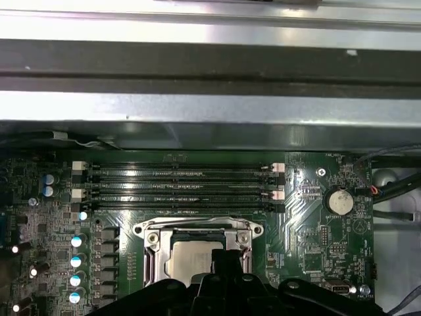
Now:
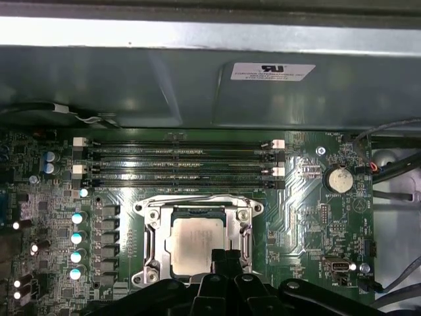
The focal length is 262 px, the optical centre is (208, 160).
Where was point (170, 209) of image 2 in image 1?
[170, 232]
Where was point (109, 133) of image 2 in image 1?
[108, 155]
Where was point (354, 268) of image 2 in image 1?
[354, 291]
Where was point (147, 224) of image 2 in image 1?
[147, 247]
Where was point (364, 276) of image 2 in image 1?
[364, 298]
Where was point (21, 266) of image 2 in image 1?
[20, 289]
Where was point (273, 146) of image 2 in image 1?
[274, 169]
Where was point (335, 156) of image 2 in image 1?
[336, 177]
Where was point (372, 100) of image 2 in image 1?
[373, 133]
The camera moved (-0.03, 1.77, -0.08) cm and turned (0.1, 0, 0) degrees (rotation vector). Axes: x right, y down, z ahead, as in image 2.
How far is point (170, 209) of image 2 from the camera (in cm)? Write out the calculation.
Match in image 1: (170, 232)
Lens distortion: small
Corrected for the turn = (170, 232) rotated by (-0.1, 0, 0) degrees = (170, 232)
Disparity in y = 232 - 209 = 23 px
Pixels from centre = 232 - 160 = 72 px
Depth = (focal length · move down - pixels from centre · move ahead) / disparity = (262 · 1.77 - 72 · (-0.08)) / 23 = (463.74 - (-5.76)) / 23 = 469.5 / 23 = 20.4 cm
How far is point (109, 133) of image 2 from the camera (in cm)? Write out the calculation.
Match in image 1: (108, 155)
Lens distortion: small
Corrected for the turn = (108, 155) rotated by (-0.1, 0, 0) degrees = (108, 155)
Disparity in y = 155 - 133 = 22 px
Pixels from centre = 155 - 160 = -5 px
Depth = (focal length · move down - pixels from centre · move ahead) / disparity = (262 · 1.77 - (-5) · (-0.08)) / 22 = (463.74 - 0.4) / 22 = 463.34 / 22 = 21.1 cm
